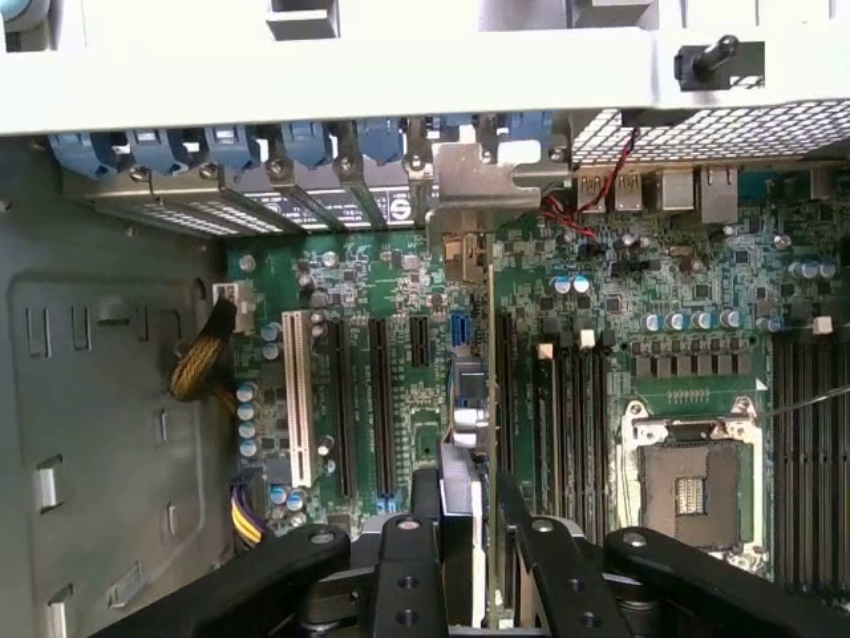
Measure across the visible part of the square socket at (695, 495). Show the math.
Real size ≈ 4.7 cm
Endpoints: (647, 495), (736, 495)
Size in the image = 736 − 647 = 89 px
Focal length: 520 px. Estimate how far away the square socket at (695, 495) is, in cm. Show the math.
Depth = focal length × real size / size in the image = 520 × 4.7 / 89 = 27.5 cm
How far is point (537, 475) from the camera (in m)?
0.266
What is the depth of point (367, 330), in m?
0.264
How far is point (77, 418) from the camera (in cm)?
15.9
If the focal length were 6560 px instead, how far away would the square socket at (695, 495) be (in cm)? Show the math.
Depth = focal length × real size / size in the image = 6560 × 4.7 / 89 = 346.4 cm
